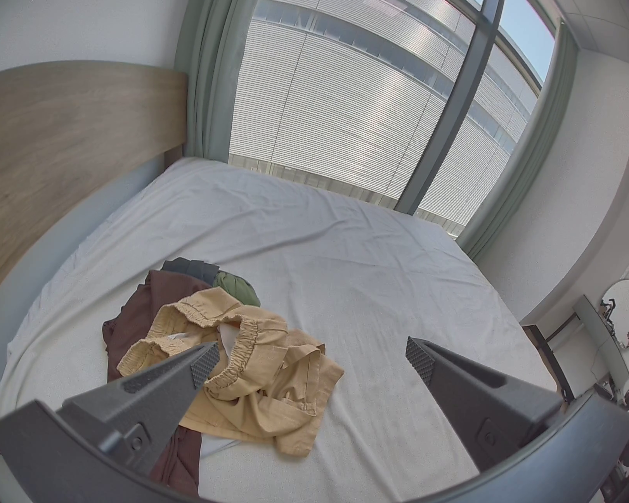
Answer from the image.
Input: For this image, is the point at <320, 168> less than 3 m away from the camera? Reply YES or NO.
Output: YES.
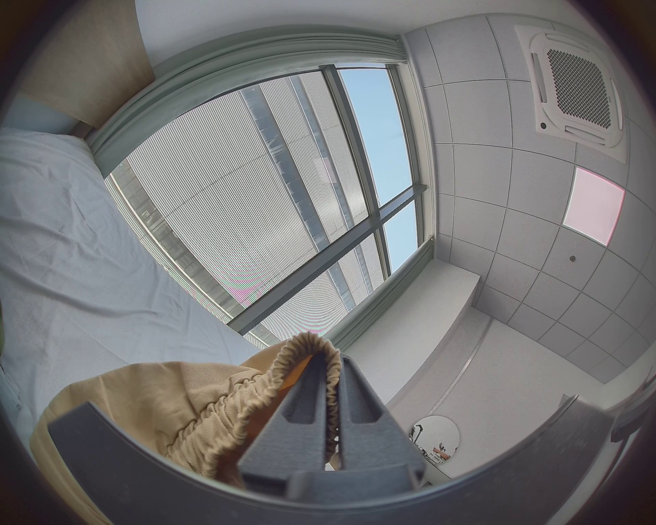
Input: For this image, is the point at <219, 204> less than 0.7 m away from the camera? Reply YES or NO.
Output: NO.
